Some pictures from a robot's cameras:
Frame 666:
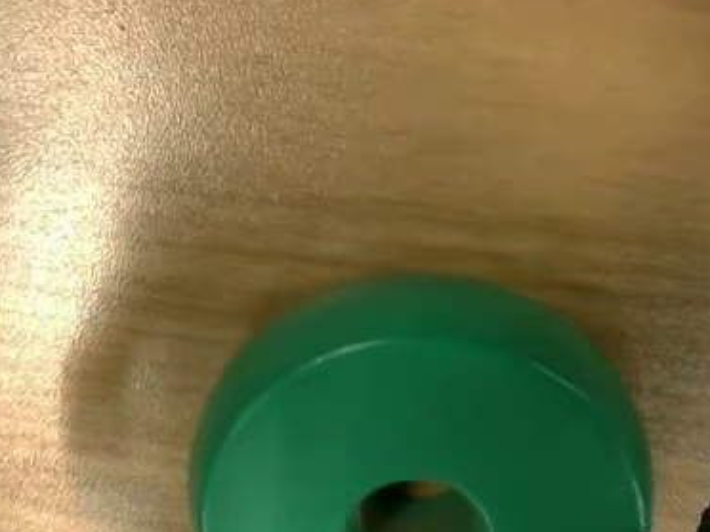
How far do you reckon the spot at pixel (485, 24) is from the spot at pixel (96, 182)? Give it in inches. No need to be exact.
Just about 2 inches.
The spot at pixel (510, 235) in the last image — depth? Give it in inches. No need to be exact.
Approximately 4 inches.
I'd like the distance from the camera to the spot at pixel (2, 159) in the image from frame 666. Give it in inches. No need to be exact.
Somewhere near 4 inches.
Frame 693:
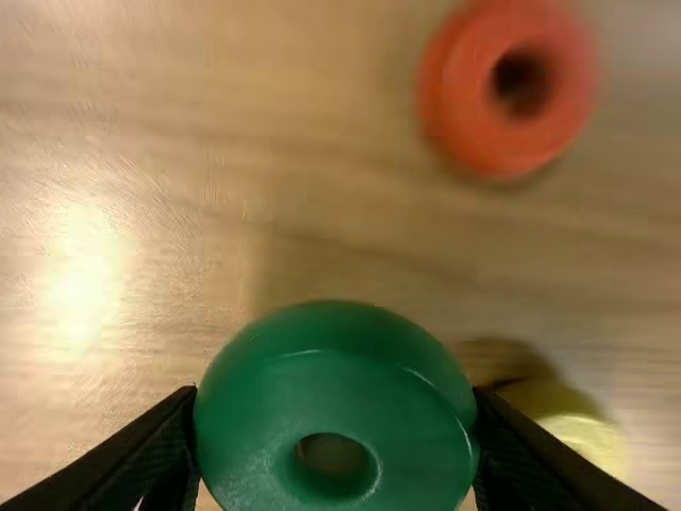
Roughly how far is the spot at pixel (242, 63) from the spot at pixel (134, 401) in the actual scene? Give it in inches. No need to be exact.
Straight line: 4 inches.
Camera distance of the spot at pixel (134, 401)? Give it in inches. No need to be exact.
It's 5 inches away.
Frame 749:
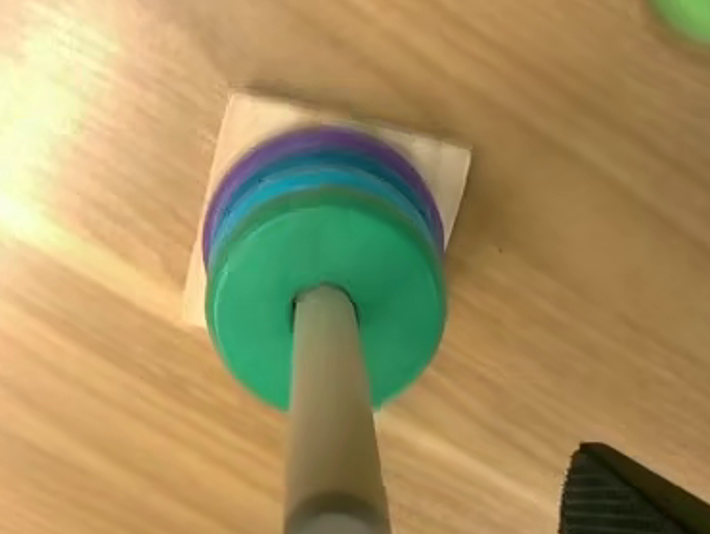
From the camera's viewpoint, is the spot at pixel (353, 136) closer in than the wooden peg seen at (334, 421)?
No
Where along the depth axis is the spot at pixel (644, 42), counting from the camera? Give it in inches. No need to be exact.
Estimated at 10 inches.
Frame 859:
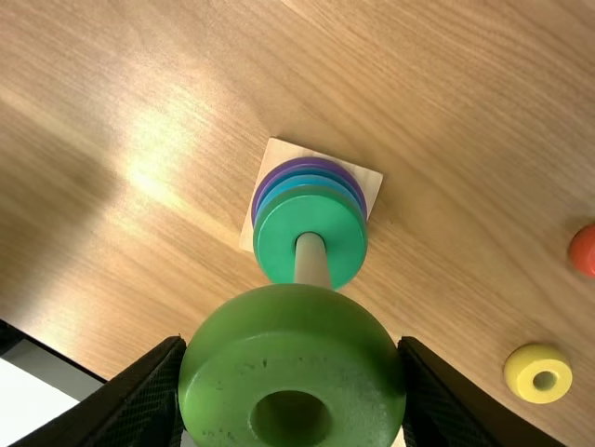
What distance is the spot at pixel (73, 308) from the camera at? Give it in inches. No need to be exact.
12 inches.
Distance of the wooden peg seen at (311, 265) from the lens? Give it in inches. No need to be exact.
Depth: 6 inches.
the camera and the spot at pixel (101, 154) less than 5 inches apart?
No
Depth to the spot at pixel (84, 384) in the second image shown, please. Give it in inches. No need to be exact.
Around 5 inches.
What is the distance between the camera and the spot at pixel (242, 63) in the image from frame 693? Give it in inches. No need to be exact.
That's 4 inches.
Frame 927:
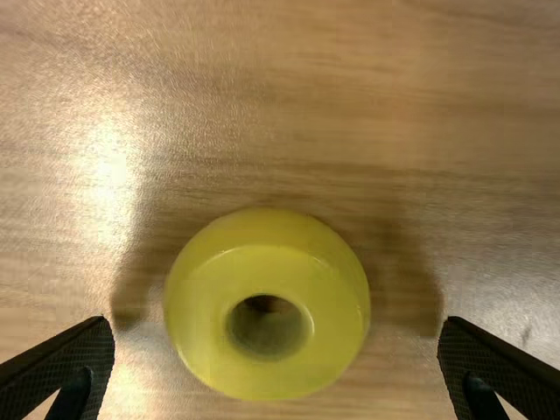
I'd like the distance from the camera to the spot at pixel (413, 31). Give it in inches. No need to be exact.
I'd say 3 inches.
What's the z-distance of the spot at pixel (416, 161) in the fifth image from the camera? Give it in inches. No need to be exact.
That's 3 inches.
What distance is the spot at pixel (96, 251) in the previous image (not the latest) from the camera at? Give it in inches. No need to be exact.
The spot at pixel (96, 251) in the previous image (not the latest) sits about 12 inches away.
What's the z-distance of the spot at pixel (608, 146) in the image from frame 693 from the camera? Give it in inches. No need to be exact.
The spot at pixel (608, 146) in the image from frame 693 sits about 5 inches away.
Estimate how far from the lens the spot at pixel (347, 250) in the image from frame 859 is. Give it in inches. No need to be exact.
The spot at pixel (347, 250) in the image from frame 859 sits about 7 inches away.
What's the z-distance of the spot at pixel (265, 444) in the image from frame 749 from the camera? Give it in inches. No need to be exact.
The spot at pixel (265, 444) in the image from frame 749 sits about 12 inches away.
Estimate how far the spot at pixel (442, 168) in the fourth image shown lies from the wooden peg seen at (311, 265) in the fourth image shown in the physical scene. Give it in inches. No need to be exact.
Around 7 inches, point to point.
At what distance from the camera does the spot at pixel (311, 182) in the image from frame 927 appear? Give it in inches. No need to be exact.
About 3 inches from the camera.
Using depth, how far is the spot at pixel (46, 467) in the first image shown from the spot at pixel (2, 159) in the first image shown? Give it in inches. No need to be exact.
I get 2 inches.
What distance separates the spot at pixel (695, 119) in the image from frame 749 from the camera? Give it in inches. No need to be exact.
Somewhere near 11 inches.
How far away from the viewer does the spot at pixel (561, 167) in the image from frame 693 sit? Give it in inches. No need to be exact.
The spot at pixel (561, 167) in the image from frame 693 sits about 5 inches away.
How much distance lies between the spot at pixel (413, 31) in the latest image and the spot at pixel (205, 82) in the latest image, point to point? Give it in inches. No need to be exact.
About 2 inches.
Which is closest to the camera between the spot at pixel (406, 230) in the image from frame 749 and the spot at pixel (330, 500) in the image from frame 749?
The spot at pixel (330, 500) in the image from frame 749 is closer to the camera.
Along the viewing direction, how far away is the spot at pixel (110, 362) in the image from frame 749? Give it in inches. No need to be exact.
Depth: 11 inches.
